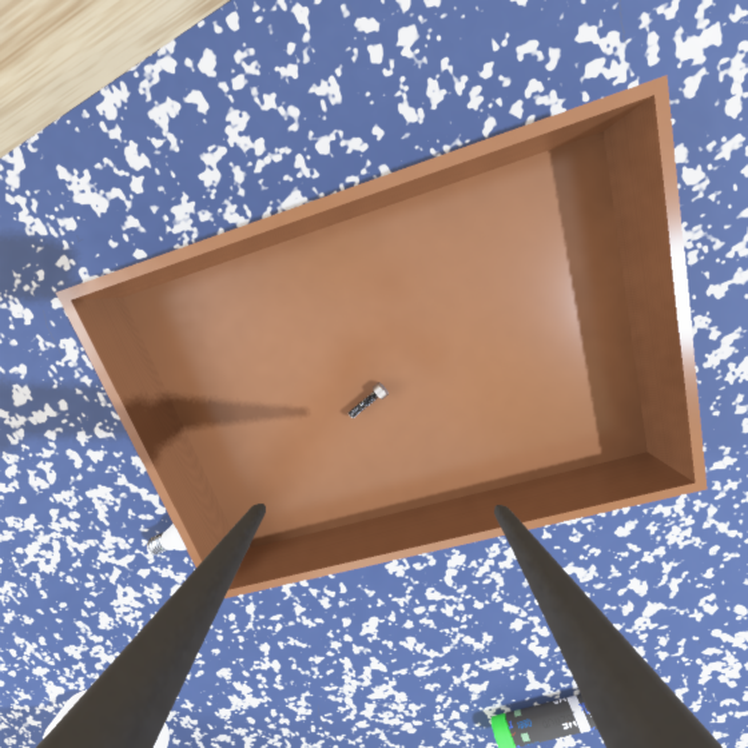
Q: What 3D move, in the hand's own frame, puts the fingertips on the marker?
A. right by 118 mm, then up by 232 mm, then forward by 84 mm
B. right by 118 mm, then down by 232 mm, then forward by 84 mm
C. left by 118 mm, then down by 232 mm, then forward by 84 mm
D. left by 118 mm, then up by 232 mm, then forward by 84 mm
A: B.
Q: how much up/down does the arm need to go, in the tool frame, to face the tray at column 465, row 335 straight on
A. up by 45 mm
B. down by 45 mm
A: A.
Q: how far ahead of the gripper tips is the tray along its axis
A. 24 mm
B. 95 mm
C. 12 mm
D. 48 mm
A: B.
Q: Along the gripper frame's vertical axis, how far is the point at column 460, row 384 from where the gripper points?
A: Up by 17 mm.
